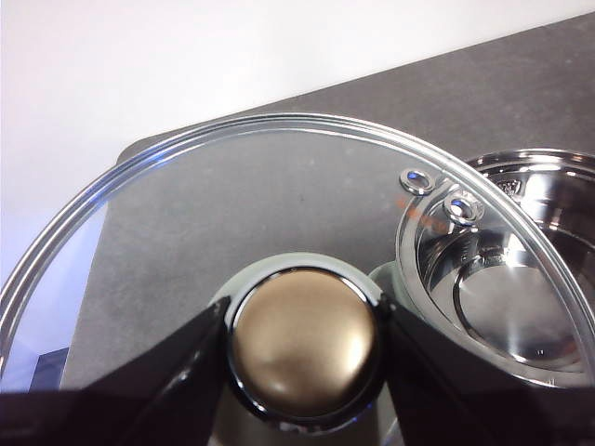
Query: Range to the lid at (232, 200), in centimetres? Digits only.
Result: 68.7
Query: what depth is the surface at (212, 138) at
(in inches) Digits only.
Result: 7.8
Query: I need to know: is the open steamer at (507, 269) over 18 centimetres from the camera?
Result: Yes
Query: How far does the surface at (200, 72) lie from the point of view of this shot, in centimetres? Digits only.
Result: 77.2
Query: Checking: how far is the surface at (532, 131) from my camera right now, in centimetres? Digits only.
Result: 62.8
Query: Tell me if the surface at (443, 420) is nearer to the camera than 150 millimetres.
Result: Yes
